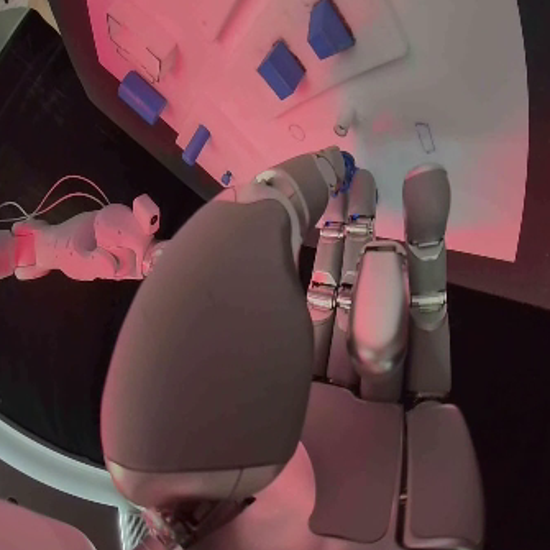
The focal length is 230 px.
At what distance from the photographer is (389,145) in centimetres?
12.4

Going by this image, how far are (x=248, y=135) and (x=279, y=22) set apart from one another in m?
0.130

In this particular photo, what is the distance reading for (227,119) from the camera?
0.199 m

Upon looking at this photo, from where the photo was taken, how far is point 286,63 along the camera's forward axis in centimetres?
9.7

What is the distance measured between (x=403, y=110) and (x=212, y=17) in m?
0.124

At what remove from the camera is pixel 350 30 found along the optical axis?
0.071 meters

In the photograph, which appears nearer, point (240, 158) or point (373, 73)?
point (373, 73)

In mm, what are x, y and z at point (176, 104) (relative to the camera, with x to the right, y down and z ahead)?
(-124, -166, 226)

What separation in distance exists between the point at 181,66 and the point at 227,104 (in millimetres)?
55

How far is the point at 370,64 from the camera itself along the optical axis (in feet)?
0.263

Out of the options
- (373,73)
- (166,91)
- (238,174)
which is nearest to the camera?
(373,73)

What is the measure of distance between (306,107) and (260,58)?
0.043 metres

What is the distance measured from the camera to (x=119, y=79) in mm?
228

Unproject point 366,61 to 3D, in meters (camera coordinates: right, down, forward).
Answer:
(0.044, -0.081, 0.080)

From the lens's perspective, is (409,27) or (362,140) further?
(362,140)

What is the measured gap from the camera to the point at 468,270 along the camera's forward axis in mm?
177

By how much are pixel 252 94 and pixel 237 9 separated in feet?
0.201

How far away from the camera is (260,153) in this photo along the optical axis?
8.99 inches

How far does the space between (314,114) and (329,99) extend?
2.0 cm

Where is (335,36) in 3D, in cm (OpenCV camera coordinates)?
(2.5, -8.0, 7.0)

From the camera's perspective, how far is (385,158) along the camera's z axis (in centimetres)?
13.7

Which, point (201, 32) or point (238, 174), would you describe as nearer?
point (201, 32)

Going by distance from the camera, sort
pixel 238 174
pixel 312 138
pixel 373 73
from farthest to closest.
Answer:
1. pixel 238 174
2. pixel 312 138
3. pixel 373 73
